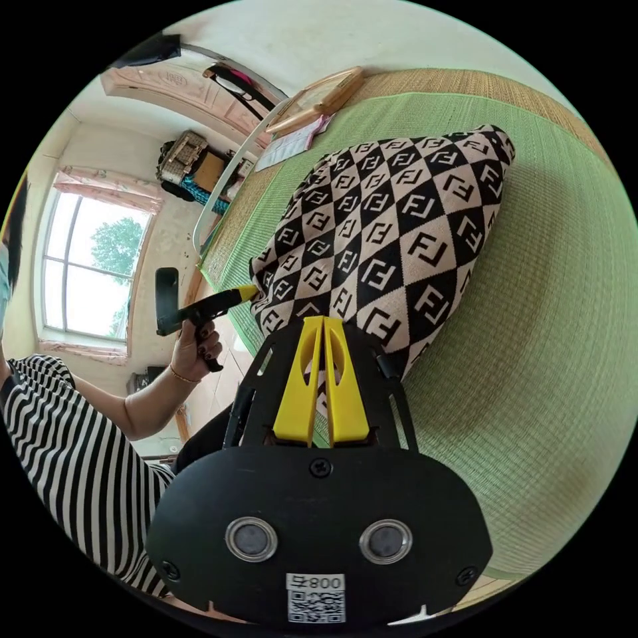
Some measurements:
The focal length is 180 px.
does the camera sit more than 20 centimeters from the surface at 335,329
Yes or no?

No

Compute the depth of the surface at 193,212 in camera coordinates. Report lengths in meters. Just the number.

1.984

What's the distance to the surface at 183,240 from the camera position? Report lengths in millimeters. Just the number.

2127

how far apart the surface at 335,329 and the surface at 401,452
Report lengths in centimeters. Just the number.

7.4

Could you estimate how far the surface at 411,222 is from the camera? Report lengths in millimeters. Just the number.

99

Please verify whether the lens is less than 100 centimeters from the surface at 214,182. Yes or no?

No

